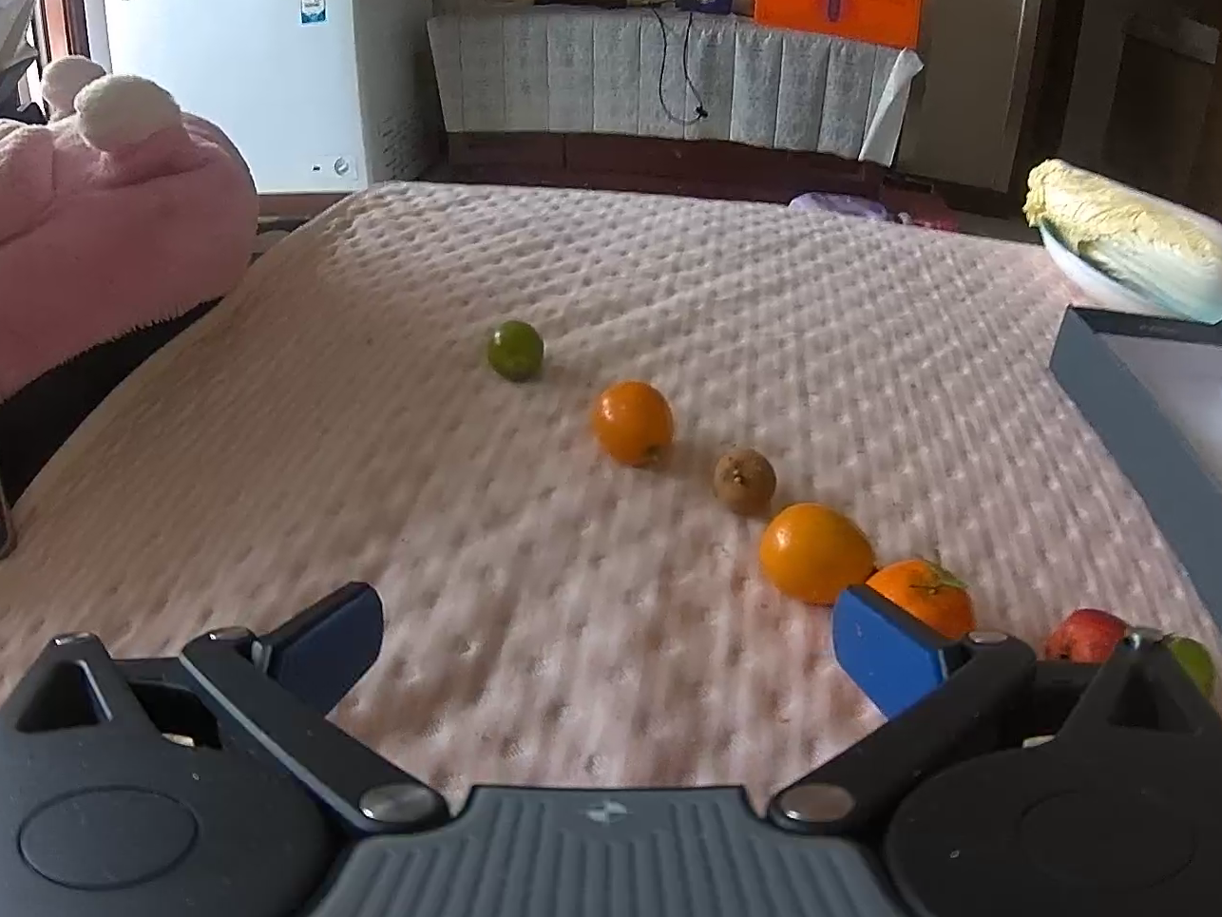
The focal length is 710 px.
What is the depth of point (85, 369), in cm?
28.2
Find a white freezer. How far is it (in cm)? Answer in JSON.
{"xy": [260, 30], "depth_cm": 138.8}
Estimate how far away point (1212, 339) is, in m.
0.336
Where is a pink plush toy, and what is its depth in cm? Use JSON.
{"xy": [108, 182], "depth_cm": 29.0}
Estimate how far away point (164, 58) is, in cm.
141.6
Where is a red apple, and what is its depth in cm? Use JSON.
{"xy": [1084, 636], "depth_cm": 18.2}
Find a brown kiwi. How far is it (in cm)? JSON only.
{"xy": [745, 480], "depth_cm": 25.5}
